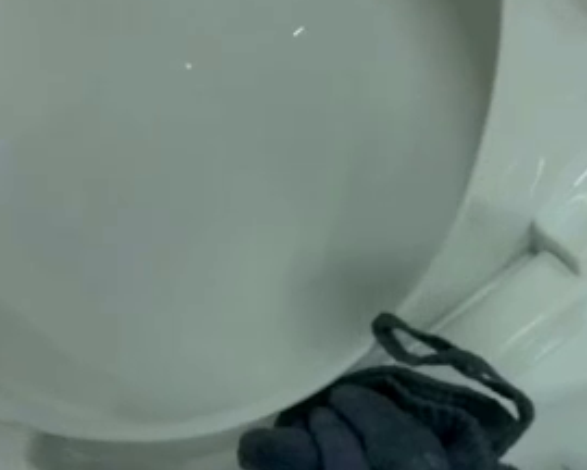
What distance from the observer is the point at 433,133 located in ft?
0.409

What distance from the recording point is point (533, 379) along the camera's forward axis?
9.5 centimetres

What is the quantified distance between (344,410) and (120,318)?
0.353ft

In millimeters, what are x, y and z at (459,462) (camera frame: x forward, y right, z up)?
(72, 46, -67)

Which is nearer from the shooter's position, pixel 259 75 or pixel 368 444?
pixel 368 444

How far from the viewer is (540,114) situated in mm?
120

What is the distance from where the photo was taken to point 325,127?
0.420 feet

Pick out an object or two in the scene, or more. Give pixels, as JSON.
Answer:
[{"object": "toilet lid", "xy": [133, 83]}]

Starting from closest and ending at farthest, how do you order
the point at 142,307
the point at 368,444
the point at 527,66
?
the point at 368,444 < the point at 527,66 < the point at 142,307

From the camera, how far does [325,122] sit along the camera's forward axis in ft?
0.417

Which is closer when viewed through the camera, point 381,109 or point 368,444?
point 368,444

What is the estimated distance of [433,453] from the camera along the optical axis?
2.92 inches

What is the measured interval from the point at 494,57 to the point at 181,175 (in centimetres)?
12.8

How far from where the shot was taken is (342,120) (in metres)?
0.127

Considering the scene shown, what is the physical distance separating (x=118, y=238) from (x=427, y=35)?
5.41 inches

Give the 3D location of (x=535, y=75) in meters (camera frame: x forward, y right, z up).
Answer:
(0.113, 0.095, 0.075)

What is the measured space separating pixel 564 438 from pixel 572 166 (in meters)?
0.128

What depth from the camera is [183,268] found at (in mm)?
143
